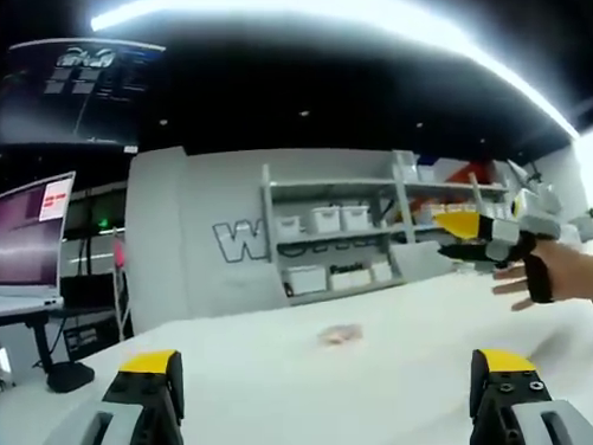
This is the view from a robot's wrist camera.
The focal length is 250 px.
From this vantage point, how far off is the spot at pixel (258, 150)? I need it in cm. 343.6 cm
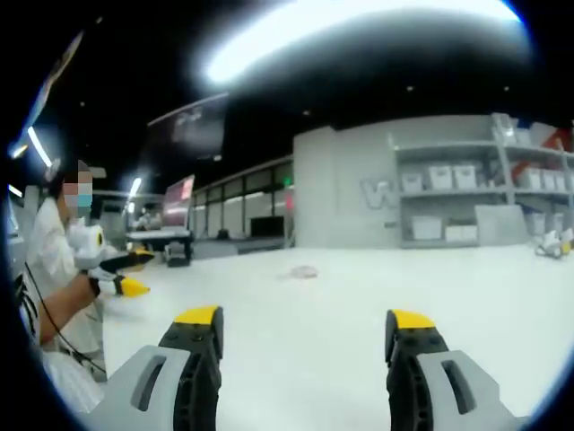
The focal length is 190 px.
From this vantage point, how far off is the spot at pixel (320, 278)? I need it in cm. 51.7 cm
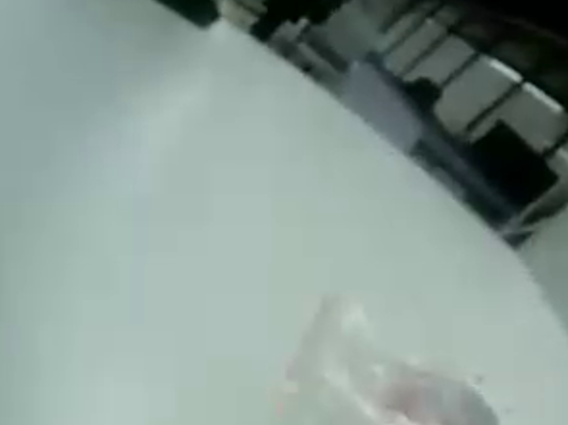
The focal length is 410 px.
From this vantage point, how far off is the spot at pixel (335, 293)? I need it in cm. 22.0 cm
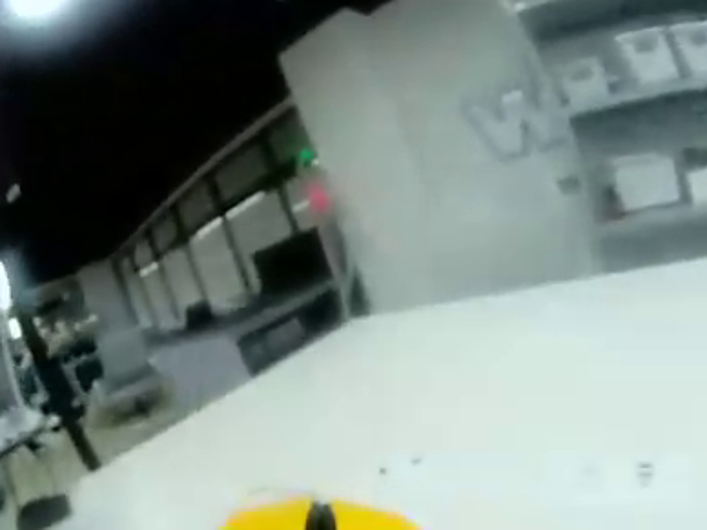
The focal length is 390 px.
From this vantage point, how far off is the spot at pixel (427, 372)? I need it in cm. 53.0 cm
